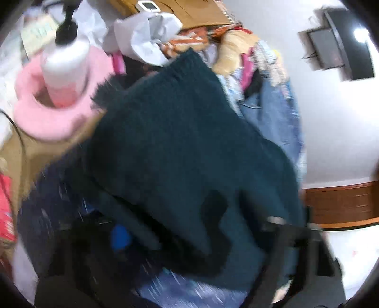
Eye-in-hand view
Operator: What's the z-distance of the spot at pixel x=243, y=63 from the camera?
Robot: Roughly 33.8 cm from the viewpoint.
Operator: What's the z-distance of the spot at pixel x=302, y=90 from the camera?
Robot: Roughly 109.7 cm from the viewpoint.
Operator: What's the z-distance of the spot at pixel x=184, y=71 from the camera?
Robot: Roughly 12.0 cm from the viewpoint.
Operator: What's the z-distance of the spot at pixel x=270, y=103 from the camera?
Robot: Roughly 35.5 cm from the viewpoint.
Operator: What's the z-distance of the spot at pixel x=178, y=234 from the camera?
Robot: Roughly 7.9 cm from the viewpoint.
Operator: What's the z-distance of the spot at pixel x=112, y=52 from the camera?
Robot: Roughly 19.1 cm from the viewpoint.
